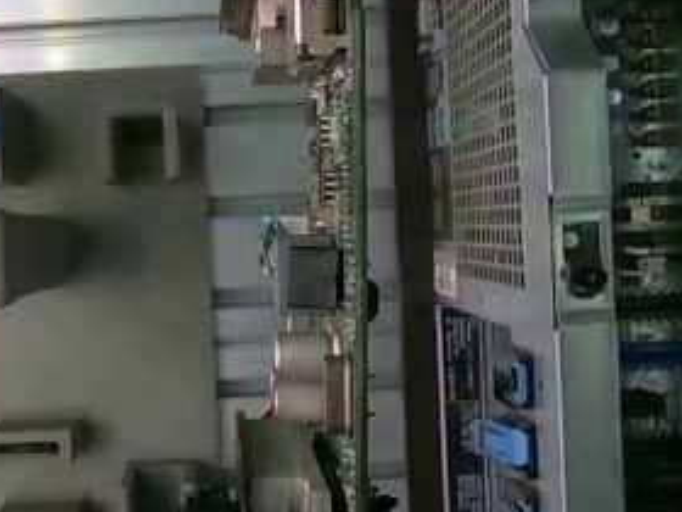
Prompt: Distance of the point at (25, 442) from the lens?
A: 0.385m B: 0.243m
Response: A

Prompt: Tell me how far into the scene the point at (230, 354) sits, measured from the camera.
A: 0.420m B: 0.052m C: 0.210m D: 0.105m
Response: A

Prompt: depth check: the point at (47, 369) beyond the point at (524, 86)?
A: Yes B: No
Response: A

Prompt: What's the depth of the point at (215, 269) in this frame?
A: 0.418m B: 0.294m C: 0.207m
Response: A

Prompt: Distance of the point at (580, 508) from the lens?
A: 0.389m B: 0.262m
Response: B

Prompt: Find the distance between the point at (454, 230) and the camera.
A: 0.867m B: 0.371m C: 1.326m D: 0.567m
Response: B

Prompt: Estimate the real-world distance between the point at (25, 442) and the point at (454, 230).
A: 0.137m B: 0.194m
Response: B

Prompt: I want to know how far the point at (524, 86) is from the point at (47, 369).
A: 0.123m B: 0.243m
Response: B

